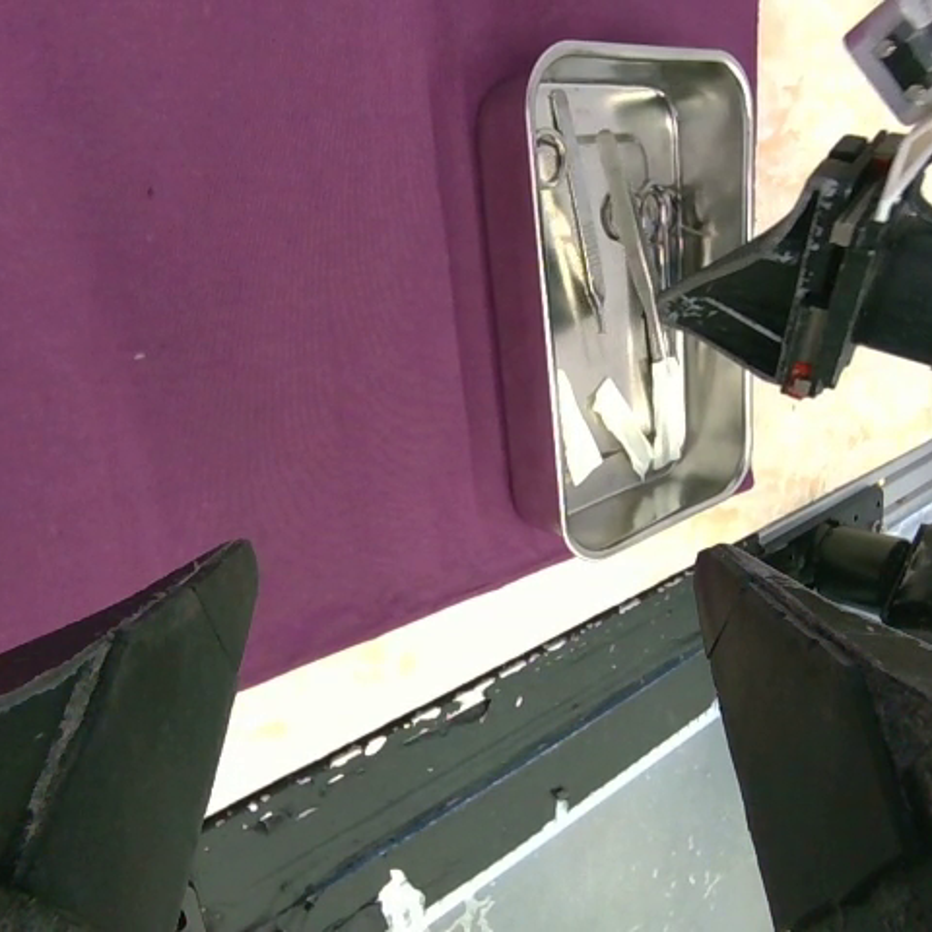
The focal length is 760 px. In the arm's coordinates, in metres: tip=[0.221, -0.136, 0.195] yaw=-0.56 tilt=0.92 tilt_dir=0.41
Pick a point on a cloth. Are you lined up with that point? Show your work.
Cloth: at (166, 305)
Spot straight below the gripper: (201, 460)
Error right in the picture ≈ -0.011 m
Error up in the picture ≈ 0.059 m
Picture right, in the arm's axes = (cos(yaw), sin(yaw)) = (cos(-0.56), sin(-0.56)) = (0.847, -0.531)
Picture up, in the arm's axes = (-sin(yaw), cos(yaw)) = (0.531, 0.847)
Move = error right * picture right + error up * picture up = -0.011 * (0.847, -0.531) + 0.059 * (0.531, 0.847) = (0.022, 0.056) m
Target = tip + move = (0.221, -0.136) + (0.022, 0.056) = (0.243, -0.080) m
Distance to move = sqrt(0.022^2 + 0.056^2) = 0.060 m
Lined up (within 0.02 m)? 0.060 >= 0.02, so no
